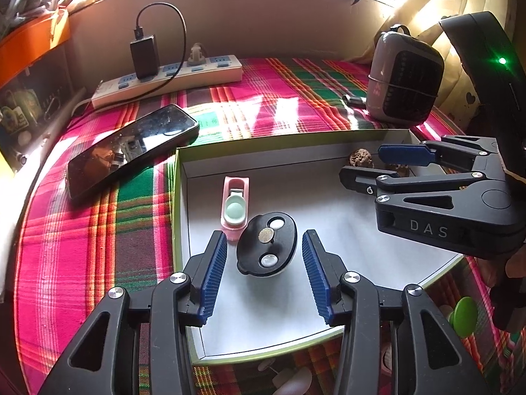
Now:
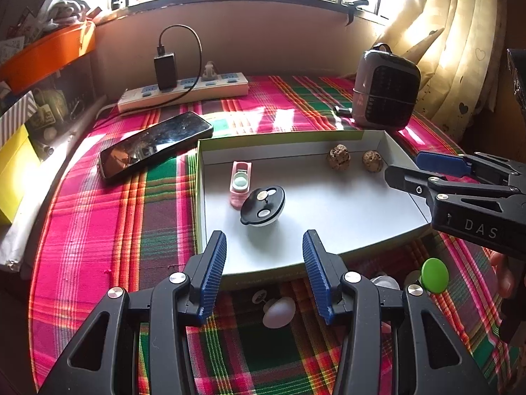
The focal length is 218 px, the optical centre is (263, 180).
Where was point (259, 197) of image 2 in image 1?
[262, 238]
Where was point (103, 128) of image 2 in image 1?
[77, 128]
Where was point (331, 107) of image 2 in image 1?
[340, 96]
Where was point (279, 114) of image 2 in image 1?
[281, 104]
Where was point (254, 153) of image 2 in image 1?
[251, 161]
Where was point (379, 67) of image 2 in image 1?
[401, 53]
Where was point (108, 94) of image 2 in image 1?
[87, 86]
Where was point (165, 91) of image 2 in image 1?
[144, 80]
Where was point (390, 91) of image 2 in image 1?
[413, 81]
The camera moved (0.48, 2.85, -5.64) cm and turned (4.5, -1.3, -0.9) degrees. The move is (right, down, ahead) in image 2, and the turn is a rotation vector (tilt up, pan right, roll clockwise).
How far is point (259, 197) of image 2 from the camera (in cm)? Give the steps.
In image 1: (262, 238)
Lens distortion: small
Corrected for the turn = (262, 238) rotated by (-4.5, 1.3, 0.9) degrees = (266, 257)
Parallax in y = 257 − 197 = 60 px
Pixels from centre = 257 − 180 = 77 px
Depth = (focal length × move down − pixels from centre × move ahead) ÷ parallax = (218 × 2.85 − 77 × (-5.64)) ÷ 60 = (621.3 − (-434.28)) ÷ 60 = 1055.58 ÷ 60 = 17.6 cm
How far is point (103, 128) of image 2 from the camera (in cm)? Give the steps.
In image 1: (77, 128)
Lens distortion: too large to triangulate
Estimated depth ≈ 30.6 cm
